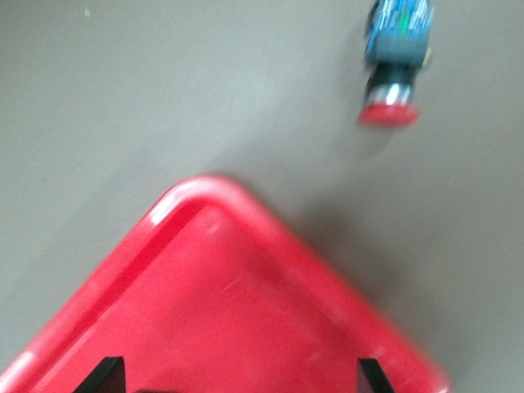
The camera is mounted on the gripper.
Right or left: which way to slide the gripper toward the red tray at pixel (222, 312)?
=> Left.
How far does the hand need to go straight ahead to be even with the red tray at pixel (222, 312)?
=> That'd be 134 millimeters.
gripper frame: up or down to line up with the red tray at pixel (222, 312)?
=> Move the gripper down.
